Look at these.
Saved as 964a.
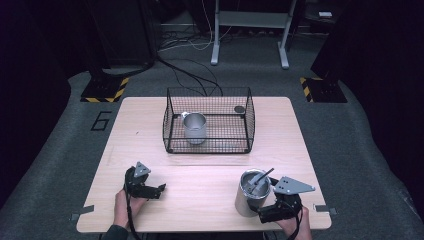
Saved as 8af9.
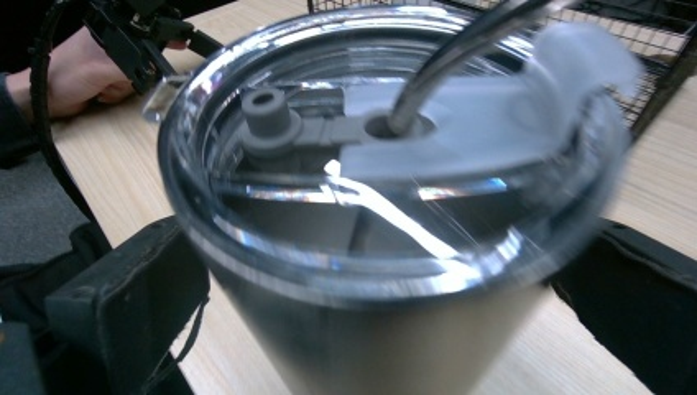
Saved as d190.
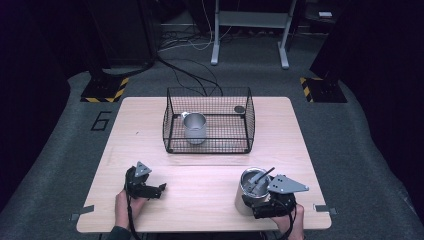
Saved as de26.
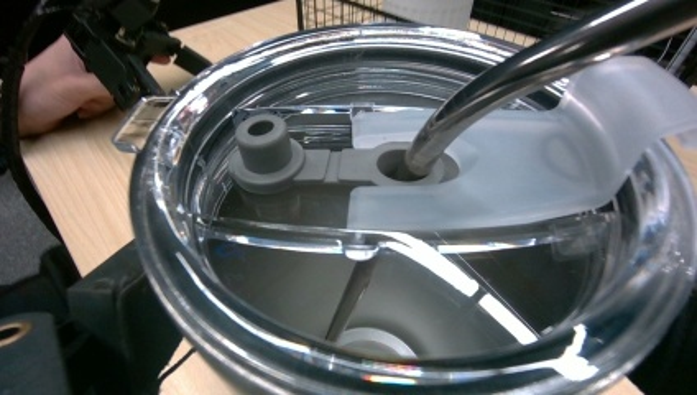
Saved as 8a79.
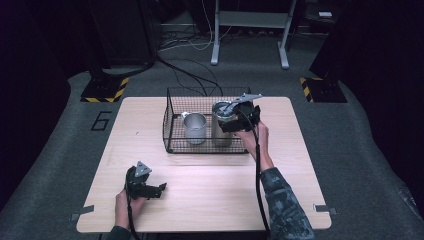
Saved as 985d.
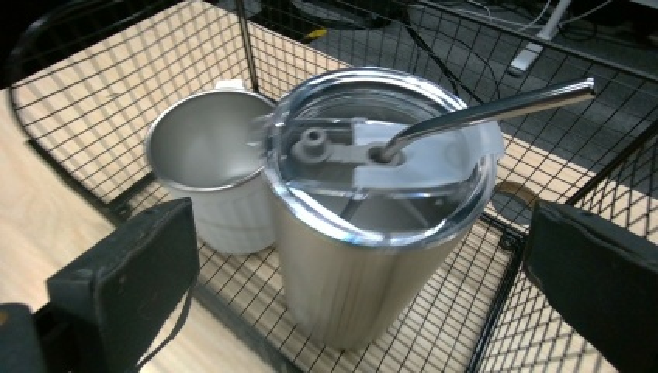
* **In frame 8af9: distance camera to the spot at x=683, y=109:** 12.8 in
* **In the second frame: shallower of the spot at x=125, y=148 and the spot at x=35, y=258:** the spot at x=125, y=148
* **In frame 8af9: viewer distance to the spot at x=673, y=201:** 10.0 in
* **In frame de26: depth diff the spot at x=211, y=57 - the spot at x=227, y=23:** -3.2 in
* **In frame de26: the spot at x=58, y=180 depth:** 11.8 in
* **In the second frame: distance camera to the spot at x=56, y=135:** 13.8 in
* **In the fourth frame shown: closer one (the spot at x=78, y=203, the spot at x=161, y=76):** the spot at x=78, y=203
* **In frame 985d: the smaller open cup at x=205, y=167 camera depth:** 10.1 in
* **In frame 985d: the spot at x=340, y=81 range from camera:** 5.7 in
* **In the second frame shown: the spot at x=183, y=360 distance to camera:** 7.8 in
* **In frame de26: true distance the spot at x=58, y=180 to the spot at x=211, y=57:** 9.8 in
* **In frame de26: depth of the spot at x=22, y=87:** 12.2 in
